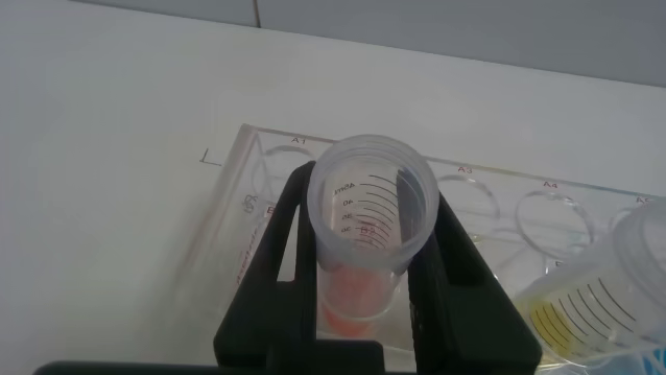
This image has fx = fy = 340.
Of pixel (351,206) and pixel (585,206), the one in front from the camera's view is pixel (351,206).
Of pixel (157,75) and pixel (46,203), the one in front from the camera's view is pixel (46,203).
Of pixel (364,297) and pixel (370,126), the one in front from the camera's view is pixel (364,297).
In this image, the depth of pixel (444,277) is roughly 77mm.
